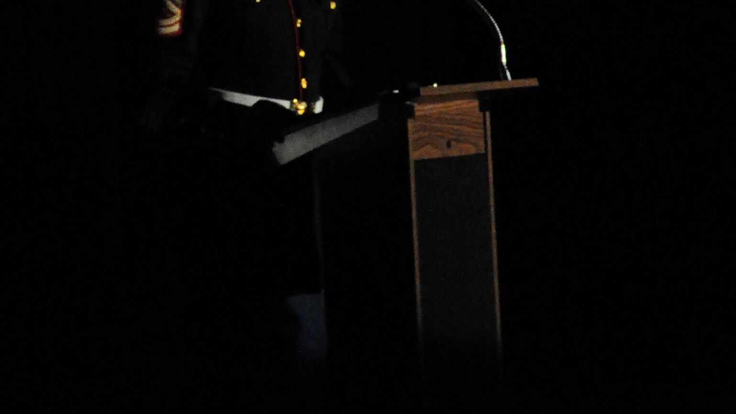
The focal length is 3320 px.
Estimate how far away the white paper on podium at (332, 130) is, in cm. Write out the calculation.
Edges: (274, 155), (378, 104)
True size ≈ 29.6 cm
Apparent size = √((378 − 274)² + (155 − 104)²) = 116 px
Depth = focal length × true size ÷ apparent size = 3320 × 29.6 ÷ 116 = 847.2 cm
